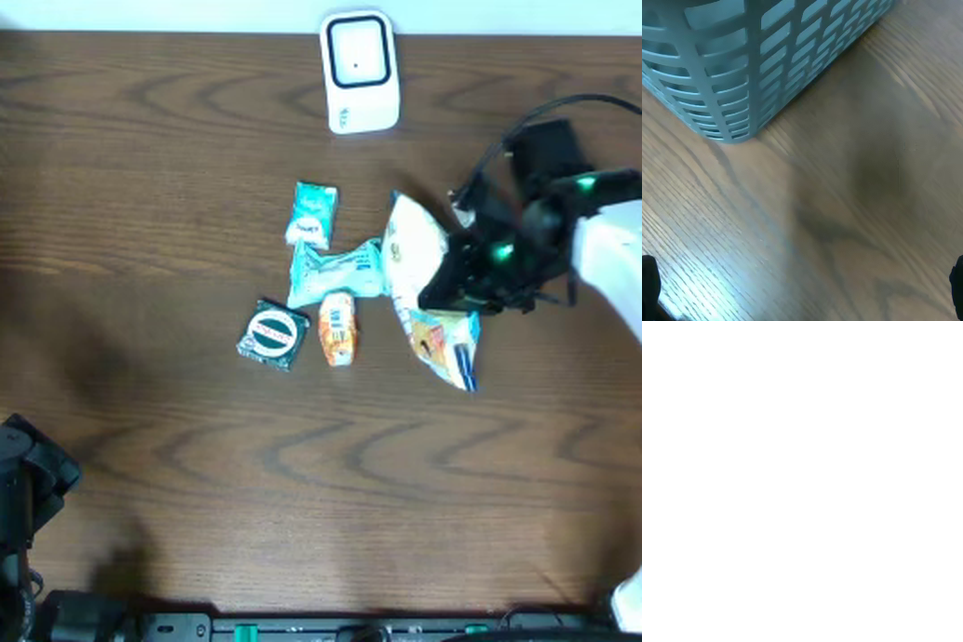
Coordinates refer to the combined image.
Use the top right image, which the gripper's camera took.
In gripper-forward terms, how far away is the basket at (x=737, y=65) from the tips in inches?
4.9
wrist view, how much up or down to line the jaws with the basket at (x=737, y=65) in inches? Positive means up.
+1.9
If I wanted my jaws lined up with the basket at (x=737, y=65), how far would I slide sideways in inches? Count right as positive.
-1.6
